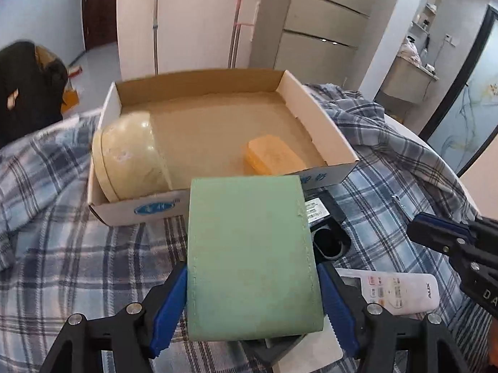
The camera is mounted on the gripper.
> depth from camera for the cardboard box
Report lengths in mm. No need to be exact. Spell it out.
two hundred thirty-three millimetres
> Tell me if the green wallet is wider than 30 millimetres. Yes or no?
yes
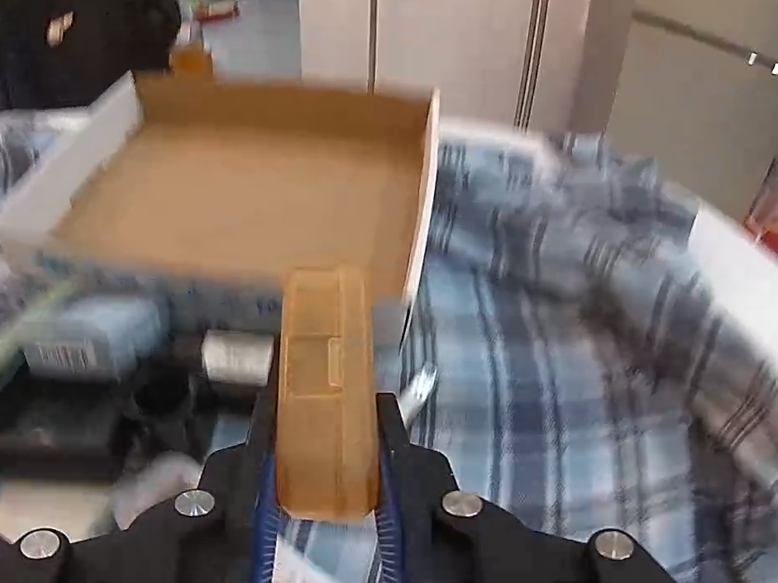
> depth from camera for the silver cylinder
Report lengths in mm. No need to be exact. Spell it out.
two hundred twenty-two millimetres
